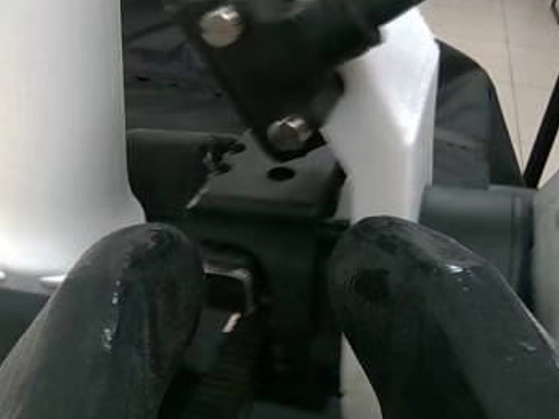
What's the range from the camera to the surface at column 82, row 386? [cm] It's 5.9cm away.
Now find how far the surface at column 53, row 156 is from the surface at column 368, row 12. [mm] Looks like 86mm.
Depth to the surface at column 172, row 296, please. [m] About 0.086m from the camera.
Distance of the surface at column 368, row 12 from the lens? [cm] 10.2cm, roughly.
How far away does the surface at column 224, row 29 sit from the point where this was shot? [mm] The surface at column 224, row 29 sits about 110mm away.
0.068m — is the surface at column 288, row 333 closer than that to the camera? nope
